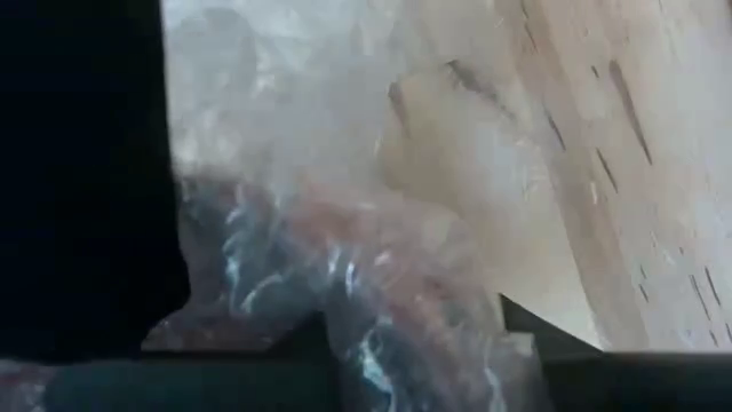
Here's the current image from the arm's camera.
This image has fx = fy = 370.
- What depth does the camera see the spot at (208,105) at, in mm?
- About 105 millimeters.
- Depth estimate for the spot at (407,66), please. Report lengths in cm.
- About 10.8 centimeters.
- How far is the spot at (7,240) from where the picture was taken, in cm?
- About 10.1 centimeters.
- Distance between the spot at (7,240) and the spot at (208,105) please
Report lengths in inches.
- About 2.6 inches.
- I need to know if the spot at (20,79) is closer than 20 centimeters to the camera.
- Yes.
